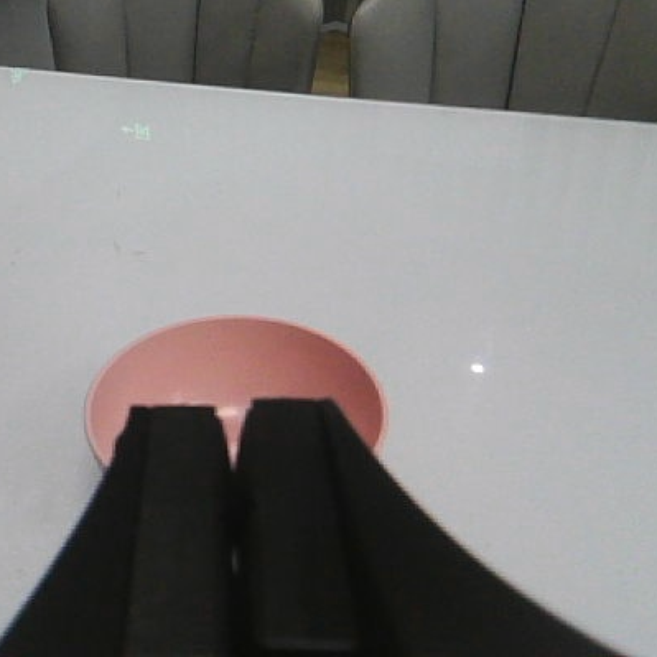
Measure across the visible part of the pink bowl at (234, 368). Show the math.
Real size ≈ 13.9 cm
Opposite edges: (87, 393), (378, 382)
Size in the image = √((378 - 87)² + (393 - 382)²) = 291 px
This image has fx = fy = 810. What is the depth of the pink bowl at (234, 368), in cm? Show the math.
Distance = focal length · real size / size in the image = 810 · 13.9 / 291 = 38.7 cm
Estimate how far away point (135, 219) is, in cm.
65.2
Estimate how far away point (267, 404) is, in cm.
11.5
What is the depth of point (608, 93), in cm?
117.1
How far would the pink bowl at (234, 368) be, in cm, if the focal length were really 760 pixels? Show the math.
Distance = focal length · real size / size in the image = 760 · 13.9 / 291 = 36.3 cm
